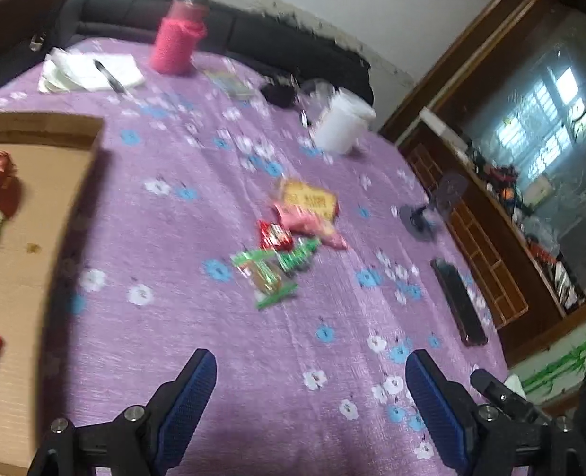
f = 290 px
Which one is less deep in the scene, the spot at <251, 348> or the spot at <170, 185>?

the spot at <251, 348>

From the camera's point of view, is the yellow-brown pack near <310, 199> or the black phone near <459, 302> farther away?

the black phone

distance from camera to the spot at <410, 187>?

619 millimeters

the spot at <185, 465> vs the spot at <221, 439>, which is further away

the spot at <221, 439>

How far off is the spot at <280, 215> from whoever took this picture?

305 millimeters

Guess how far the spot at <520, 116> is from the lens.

1061 millimeters

